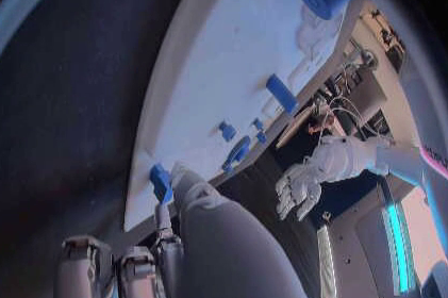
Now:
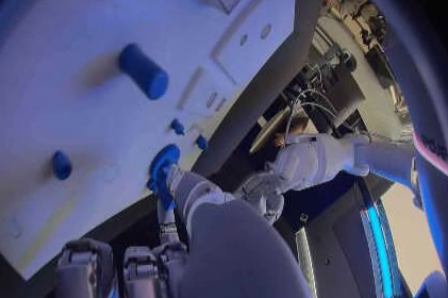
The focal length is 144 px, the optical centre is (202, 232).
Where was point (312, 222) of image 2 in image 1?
[335, 220]
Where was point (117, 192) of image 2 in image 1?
[208, 166]
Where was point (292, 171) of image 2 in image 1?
[329, 166]
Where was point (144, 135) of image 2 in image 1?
[241, 126]
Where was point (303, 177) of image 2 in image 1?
[337, 171]
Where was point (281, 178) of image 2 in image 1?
[320, 170]
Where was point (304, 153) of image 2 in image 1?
[338, 152]
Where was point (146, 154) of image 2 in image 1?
[234, 141]
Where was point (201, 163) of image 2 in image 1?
[249, 154]
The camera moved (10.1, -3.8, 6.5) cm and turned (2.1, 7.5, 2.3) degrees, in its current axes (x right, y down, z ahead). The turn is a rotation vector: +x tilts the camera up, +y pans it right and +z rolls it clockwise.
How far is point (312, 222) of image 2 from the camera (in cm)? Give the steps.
Match in image 1: (335, 220)
Lens distortion: too large to triangulate
Depth by eye: about 230.5 cm
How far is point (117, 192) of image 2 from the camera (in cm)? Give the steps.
Match in image 1: (208, 166)
Lens distortion: too large to triangulate
Depth by eye: about 19.0 cm
